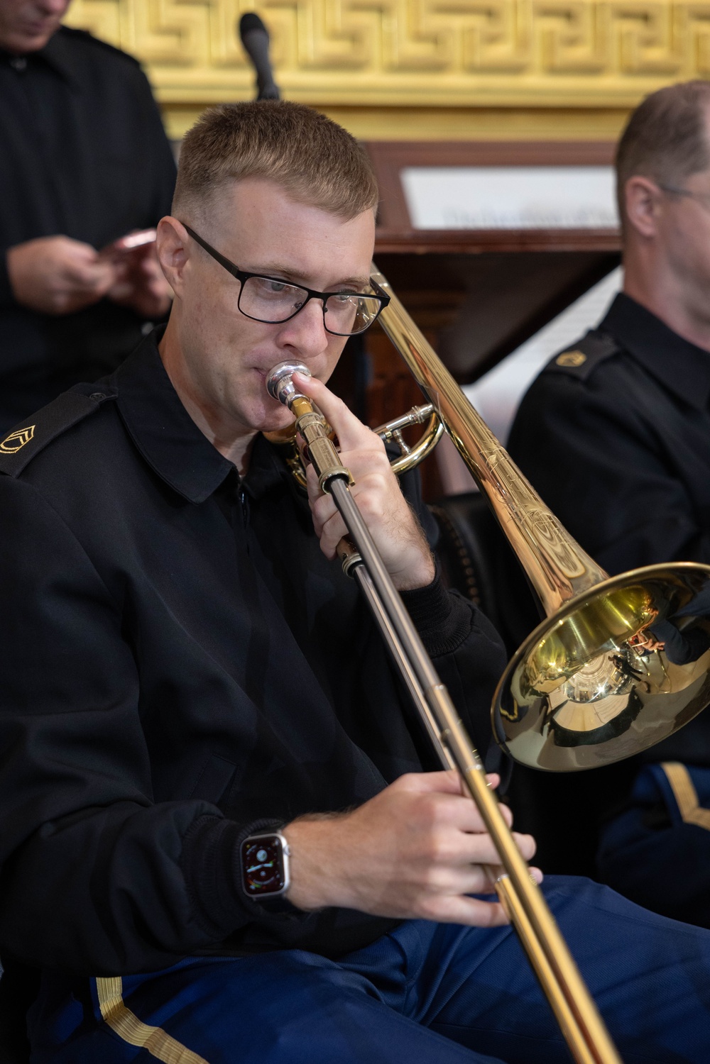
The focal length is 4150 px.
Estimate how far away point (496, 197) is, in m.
5.372
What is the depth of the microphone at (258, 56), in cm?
396.6
